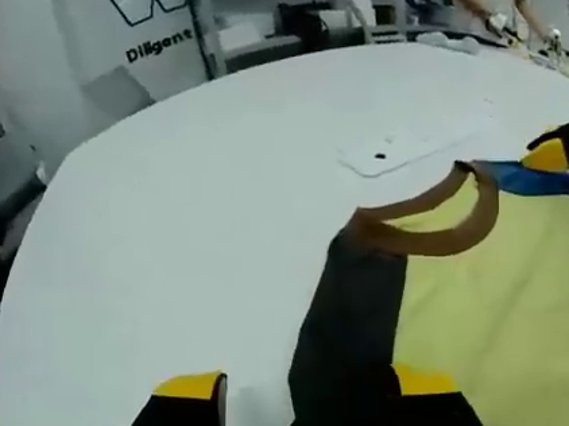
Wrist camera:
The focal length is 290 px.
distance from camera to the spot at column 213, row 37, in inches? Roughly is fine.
57 inches
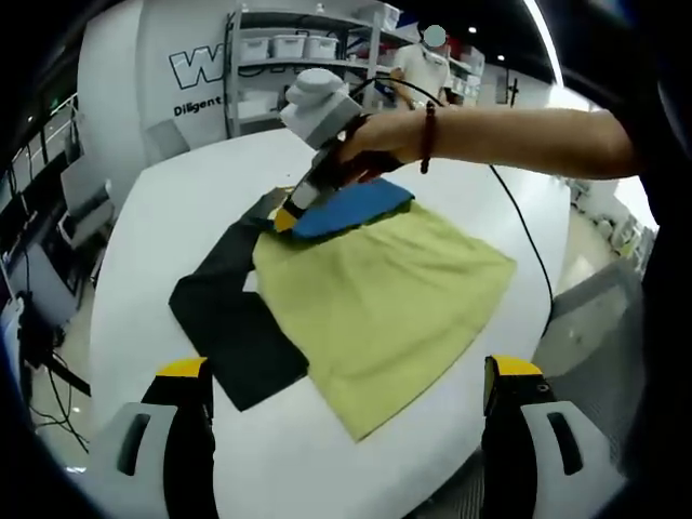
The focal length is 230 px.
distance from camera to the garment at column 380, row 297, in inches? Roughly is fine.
11 inches
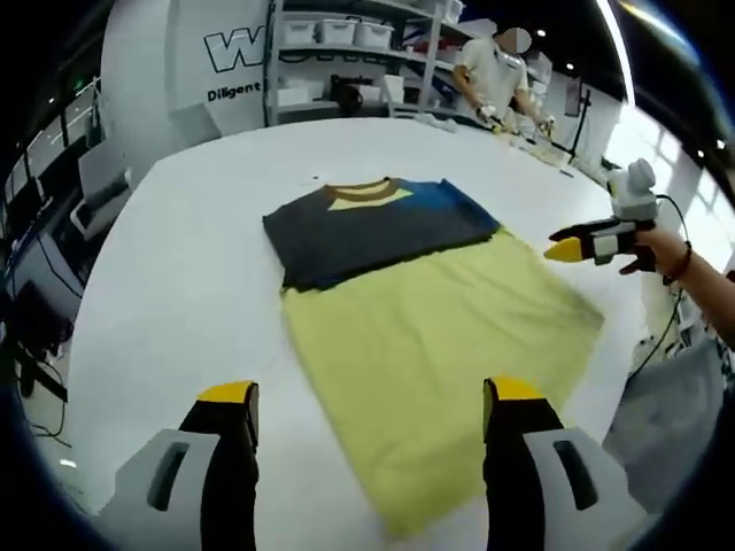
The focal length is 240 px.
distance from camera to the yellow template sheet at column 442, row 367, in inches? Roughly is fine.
8 inches
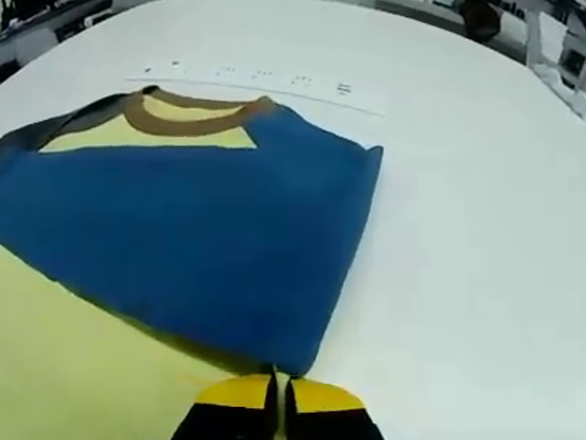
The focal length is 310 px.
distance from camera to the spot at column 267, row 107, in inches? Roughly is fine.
10 inches
